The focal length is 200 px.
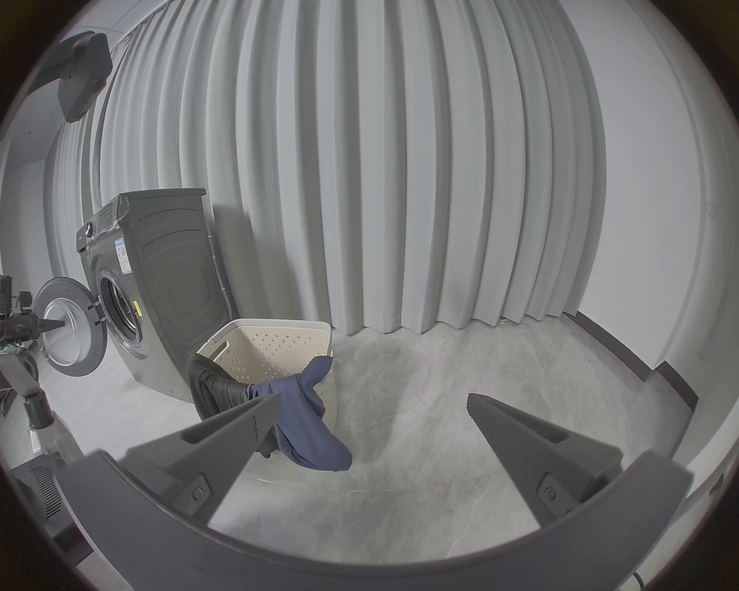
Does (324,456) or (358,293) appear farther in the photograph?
(358,293)

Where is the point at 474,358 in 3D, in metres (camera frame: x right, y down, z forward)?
(0.529, 0.322, 0.918)

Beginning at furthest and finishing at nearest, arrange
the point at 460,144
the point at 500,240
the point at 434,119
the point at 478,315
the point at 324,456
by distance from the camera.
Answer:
the point at 478,315, the point at 500,240, the point at 460,144, the point at 434,119, the point at 324,456

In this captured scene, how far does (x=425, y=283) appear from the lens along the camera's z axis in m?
0.98

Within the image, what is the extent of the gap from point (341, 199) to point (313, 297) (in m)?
0.50

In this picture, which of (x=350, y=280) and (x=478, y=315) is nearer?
(x=350, y=280)

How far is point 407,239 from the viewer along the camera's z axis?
961mm

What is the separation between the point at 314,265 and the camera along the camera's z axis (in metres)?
0.97

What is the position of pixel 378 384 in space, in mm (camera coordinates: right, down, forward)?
(36, 386, 816)

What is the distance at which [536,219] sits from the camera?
2.735ft

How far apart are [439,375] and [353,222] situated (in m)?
0.81

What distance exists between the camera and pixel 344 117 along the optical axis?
674mm

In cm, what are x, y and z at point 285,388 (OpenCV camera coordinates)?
(-17.3, 19.0, 36.8)

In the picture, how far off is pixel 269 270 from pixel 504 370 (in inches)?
50.17

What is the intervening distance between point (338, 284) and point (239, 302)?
1.936 ft

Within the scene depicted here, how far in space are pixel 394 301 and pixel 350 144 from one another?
31.12 inches

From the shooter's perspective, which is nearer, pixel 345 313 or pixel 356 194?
pixel 356 194

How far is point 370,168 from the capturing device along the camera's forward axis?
803 millimetres

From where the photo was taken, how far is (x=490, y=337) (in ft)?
3.48

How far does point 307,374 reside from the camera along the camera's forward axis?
1.328ft

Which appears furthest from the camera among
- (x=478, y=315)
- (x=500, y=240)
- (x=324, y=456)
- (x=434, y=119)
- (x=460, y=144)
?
(x=478, y=315)

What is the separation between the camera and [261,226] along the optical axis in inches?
34.04

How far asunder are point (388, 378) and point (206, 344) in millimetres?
713
